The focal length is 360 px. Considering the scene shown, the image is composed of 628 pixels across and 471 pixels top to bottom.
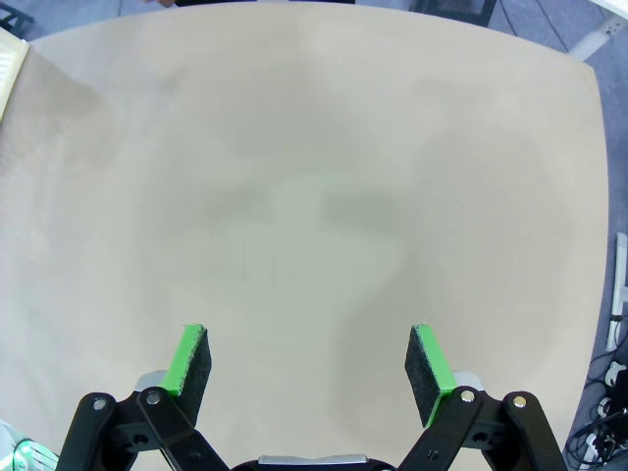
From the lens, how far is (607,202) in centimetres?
30.2

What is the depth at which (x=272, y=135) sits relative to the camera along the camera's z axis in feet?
1.08

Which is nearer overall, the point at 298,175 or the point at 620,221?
the point at 298,175

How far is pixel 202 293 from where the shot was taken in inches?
12.84

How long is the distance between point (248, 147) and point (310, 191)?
0.244ft

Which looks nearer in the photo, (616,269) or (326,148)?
(326,148)

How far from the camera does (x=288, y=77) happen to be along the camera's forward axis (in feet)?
1.08

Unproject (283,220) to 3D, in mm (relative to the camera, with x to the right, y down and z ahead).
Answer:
(-30, -21, 324)

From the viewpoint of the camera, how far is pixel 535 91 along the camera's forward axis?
0.31 m

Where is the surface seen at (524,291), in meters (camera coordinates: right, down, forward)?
(0.205, 0.048, 0.306)

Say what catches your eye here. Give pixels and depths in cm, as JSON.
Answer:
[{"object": "tan table", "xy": [314, 177], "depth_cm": 32.4}]

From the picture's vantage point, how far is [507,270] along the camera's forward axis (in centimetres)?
30.8

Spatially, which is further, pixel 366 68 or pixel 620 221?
pixel 620 221

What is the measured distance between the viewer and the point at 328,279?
31.9cm

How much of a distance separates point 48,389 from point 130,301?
0.20 m

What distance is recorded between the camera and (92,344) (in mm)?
333

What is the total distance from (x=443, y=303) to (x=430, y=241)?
2.30 inches

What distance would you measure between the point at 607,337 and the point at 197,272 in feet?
5.16
